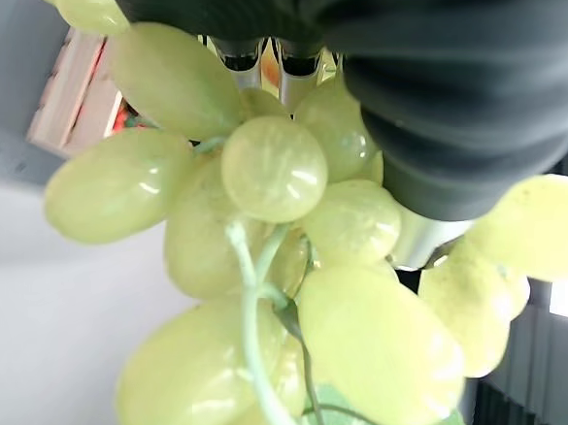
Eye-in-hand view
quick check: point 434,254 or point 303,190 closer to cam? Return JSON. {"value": "point 303,190"}
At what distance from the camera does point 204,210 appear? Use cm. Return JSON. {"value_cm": 8}
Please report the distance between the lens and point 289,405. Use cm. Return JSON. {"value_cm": 8}
